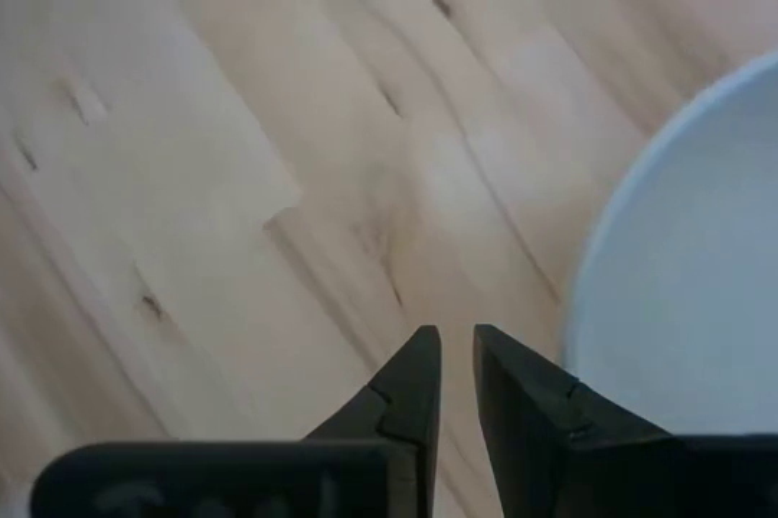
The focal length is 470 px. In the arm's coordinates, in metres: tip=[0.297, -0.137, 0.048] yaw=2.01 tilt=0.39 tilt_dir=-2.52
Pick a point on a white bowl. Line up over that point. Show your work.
White bowl: at (718, 331)
Spot straight below the gripper: (452, 315)
Error right in the picture ~ 0.095 m
Error up in the picture ~ -0.005 m
Picture right, in the arm's axes = (cos(yaw), sin(yaw)) = (cos(2.01), sin(2.01)) = (-0.425, 0.905)
Picture up, in the arm's axes = (-sin(yaw), cos(yaw)) = (-0.905, -0.425)
Move = error right * picture right + error up * picture up = 0.095 * (-0.425, 0.905) + (-0.005) * (-0.905, -0.425) = (-0.036, 0.088) m
Goal = tip + move = (0.297, -0.137) + (-0.036, 0.088) = (0.261, -0.049) m
Length of the move = sqrt((-0.036)**2 + 0.088**2) = 0.095 m
Lined up already (within 0.02 m)? 0.095 >= 0.02, so no
